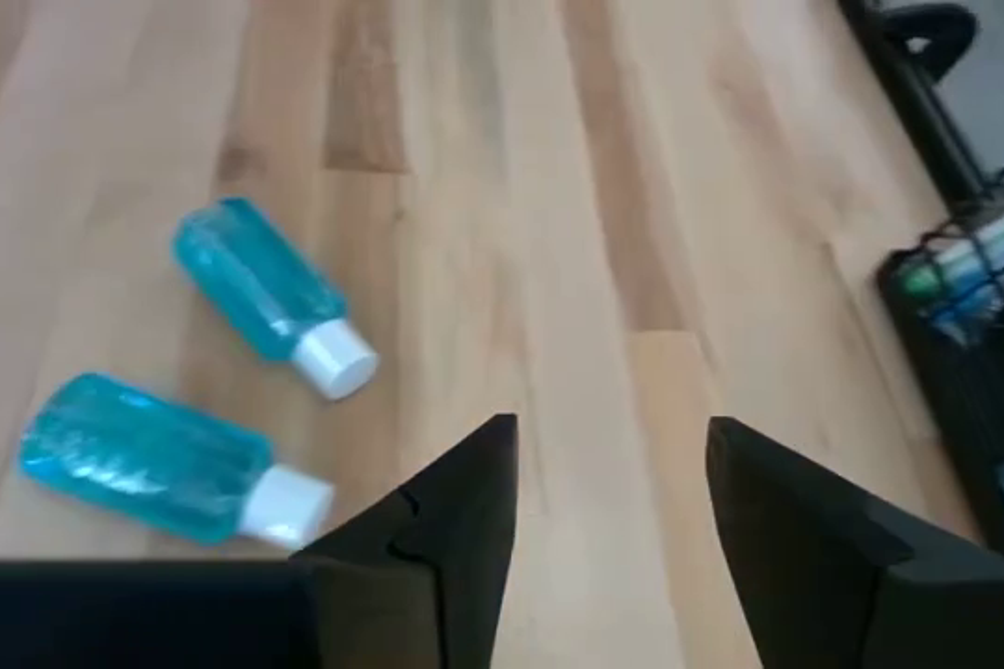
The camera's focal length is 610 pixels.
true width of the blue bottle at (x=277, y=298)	0.035 m
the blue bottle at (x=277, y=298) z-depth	0.220 m
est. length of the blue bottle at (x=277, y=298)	0.094 m
